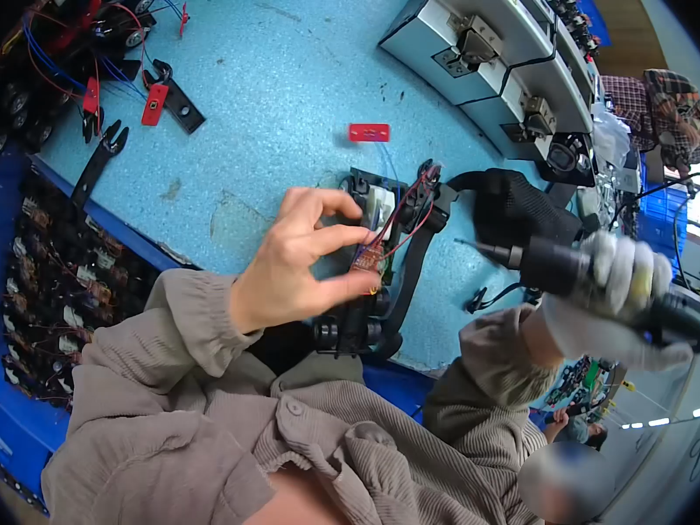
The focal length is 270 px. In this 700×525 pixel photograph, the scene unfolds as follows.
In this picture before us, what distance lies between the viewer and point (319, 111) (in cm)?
23.5

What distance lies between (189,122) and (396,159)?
21.6 cm

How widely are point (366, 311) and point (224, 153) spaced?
21.0 centimetres

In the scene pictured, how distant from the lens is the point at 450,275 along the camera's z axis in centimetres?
35.4

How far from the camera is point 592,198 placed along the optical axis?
442 mm

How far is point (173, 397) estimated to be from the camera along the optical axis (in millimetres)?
235

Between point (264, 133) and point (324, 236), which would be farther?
point (264, 133)

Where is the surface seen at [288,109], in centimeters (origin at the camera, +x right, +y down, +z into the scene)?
(-5.8, -14.6, 22.3)

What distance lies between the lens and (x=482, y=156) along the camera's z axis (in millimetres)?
325

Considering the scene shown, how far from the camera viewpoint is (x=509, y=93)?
22.4 centimetres

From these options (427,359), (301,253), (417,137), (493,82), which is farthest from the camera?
(427,359)

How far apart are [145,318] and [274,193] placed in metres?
0.18

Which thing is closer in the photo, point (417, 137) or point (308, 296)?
point (308, 296)

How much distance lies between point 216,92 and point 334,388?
36.0cm

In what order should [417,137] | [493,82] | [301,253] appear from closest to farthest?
1. [301,253]
2. [493,82]
3. [417,137]

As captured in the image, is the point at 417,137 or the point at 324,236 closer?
the point at 324,236

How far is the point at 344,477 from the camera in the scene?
137 mm

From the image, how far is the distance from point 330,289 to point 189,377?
0.21m

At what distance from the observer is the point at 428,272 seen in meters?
0.34

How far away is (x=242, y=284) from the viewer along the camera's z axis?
0.20 metres

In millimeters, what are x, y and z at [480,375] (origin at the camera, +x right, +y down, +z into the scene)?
(129, 110, 226)

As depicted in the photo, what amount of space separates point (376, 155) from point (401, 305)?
0.17 metres

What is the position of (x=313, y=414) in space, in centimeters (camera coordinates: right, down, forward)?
(-3.6, 15.1, 23.6)
